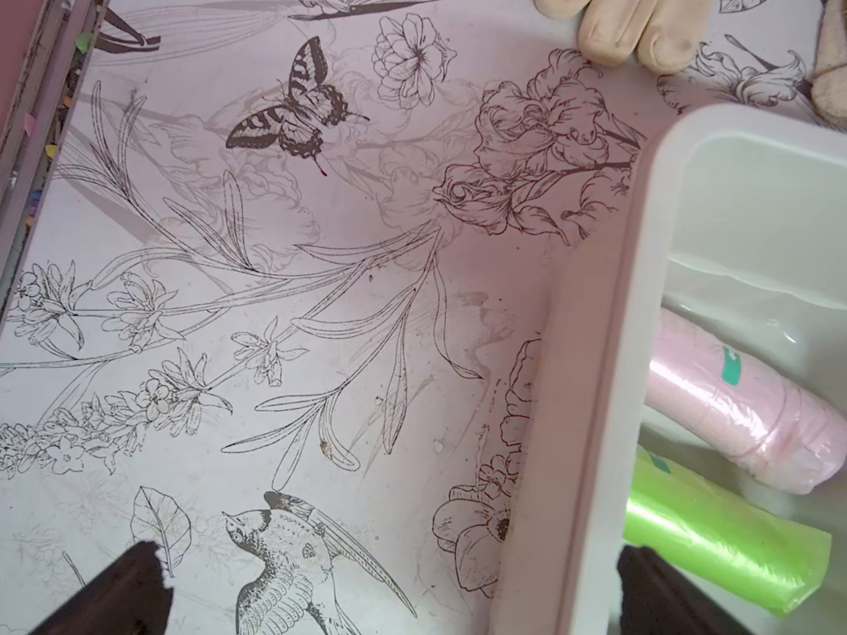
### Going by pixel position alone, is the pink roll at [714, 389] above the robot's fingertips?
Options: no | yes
yes

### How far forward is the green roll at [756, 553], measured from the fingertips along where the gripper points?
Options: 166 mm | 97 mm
97 mm

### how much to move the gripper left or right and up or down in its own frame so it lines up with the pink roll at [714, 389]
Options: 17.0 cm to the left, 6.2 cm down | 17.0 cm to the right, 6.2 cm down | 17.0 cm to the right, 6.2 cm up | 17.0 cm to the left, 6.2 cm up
17.0 cm to the right, 6.2 cm down

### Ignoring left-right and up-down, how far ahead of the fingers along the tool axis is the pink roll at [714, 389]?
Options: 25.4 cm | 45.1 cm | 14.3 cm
14.3 cm

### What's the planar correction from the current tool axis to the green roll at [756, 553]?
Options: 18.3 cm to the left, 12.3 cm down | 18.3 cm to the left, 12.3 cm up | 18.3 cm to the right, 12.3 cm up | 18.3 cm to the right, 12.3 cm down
18.3 cm to the right, 12.3 cm down

